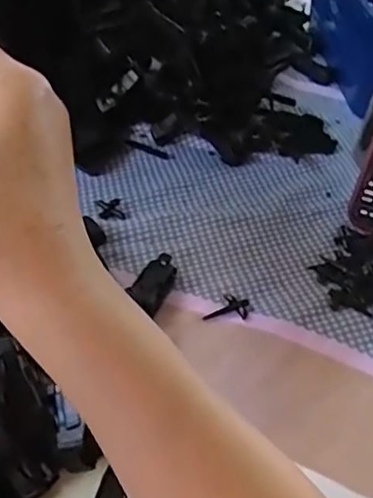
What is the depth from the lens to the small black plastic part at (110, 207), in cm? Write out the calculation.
Edges: (98, 214), (126, 214)
Real span across the view ~ 2.0 cm
Span in the image = 126 - 98 = 28 px
Focal length ~ 610 px
Distance = focal length * real span / span in the image = 610 * 2.0 / 28 = 43.6 cm
